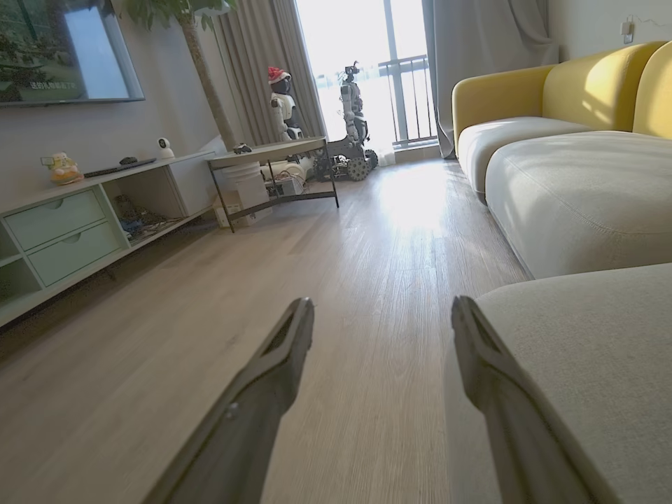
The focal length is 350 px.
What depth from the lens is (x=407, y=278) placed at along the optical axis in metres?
1.231

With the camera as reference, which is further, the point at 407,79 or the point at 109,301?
the point at 407,79

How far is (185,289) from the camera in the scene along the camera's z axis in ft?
5.287

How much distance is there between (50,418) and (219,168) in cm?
157.4

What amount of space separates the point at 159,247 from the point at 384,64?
274.7cm

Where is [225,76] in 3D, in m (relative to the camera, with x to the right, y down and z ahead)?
(-1.024, -1.646, 3.389)

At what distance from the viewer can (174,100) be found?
2.735 metres

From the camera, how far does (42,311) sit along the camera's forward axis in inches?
69.87

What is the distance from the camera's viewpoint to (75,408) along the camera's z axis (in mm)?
994

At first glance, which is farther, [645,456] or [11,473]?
[11,473]

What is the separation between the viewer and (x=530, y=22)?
8.997 ft

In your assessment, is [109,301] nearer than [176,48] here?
Yes

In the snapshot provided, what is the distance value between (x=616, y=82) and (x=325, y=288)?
1.488m

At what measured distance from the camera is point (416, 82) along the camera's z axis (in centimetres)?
349.9

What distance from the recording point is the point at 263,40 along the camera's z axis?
336.9cm

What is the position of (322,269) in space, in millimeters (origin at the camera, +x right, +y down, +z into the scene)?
(-54, 73, 1487)

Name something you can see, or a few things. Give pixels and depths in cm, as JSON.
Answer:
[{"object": "seat", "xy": [667, 350], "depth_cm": 25.3}, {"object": "small table", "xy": [268, 150], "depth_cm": 219.9}, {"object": "low TV cabinet", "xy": [52, 231], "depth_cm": 151.0}]

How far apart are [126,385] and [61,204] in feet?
3.088
